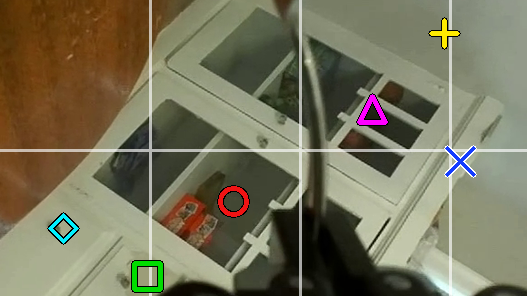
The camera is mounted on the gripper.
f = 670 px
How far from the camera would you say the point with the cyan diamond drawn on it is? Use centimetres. 184 centimeters
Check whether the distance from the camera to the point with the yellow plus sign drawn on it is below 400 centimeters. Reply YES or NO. YES
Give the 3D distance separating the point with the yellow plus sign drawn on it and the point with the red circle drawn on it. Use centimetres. 83 centimeters
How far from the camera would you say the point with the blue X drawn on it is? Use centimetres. 206 centimeters
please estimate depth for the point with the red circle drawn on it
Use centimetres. 209 centimeters
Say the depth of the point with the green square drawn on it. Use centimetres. 181 centimeters
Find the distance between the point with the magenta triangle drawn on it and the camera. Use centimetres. 224 centimeters
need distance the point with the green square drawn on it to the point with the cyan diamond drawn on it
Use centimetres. 28 centimeters
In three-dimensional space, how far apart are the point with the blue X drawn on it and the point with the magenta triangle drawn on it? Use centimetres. 33 centimeters
